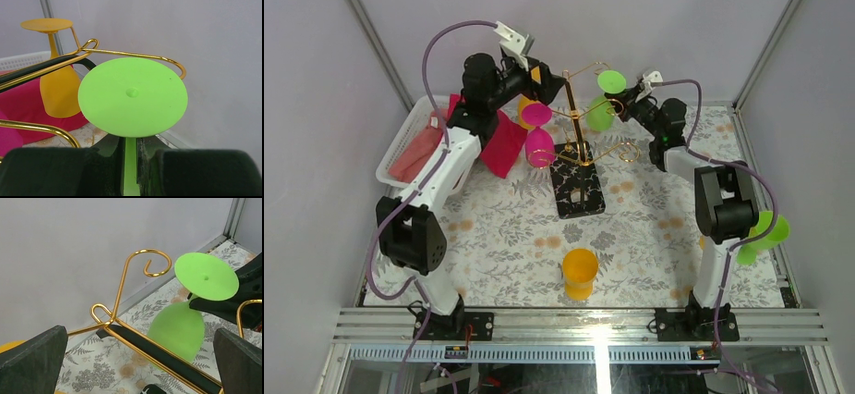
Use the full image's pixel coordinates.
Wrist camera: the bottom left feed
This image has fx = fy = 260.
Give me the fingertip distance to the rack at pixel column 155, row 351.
98 mm
